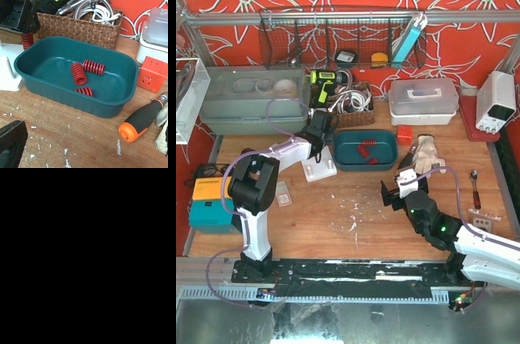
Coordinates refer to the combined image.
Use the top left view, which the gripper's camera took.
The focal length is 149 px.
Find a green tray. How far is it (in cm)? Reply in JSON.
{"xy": [100, 103], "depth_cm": 24.3}
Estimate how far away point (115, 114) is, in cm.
28.1
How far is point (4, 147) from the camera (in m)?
0.074
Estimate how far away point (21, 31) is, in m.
0.292
